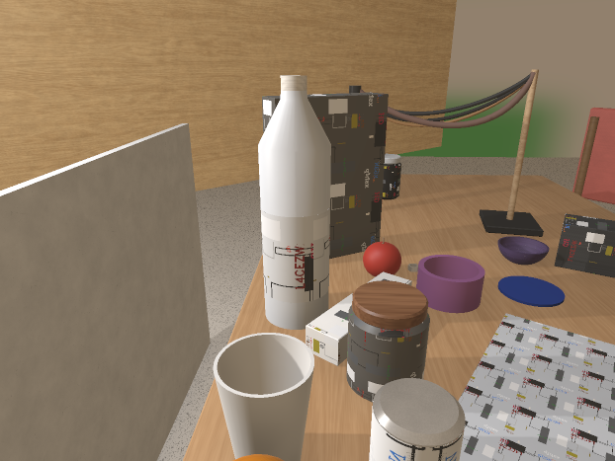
Work out which of the coaster near column 531, row 291 and the bottle near column 295, row 209 is closer to the camera. Return JSON. -> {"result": "bottle"}
Estimate the camera's range to the bowl near column 522, row 247. Report lengths in mm. Return JSON. -> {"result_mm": 776}
How far back from the lens is the jar near column 386, row 336 (mm)? Return JSON. -> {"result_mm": 400}
depth of pixel column 451, row 269
Report lengths in mm. Return JSON. -> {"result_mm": 662}
